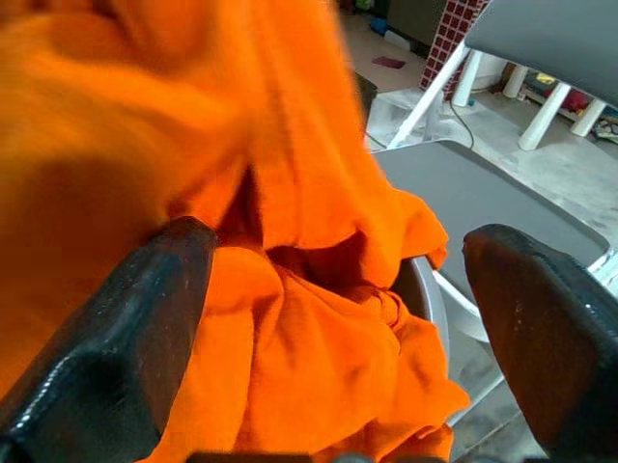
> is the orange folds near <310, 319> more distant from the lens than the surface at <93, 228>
Yes.
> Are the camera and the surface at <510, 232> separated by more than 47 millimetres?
Yes.
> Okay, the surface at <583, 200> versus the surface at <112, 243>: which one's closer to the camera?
The surface at <112, 243> is closer.
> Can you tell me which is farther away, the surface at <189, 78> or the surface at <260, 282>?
The farther one is the surface at <260, 282>.
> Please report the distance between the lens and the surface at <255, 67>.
I'd say 94 millimetres.
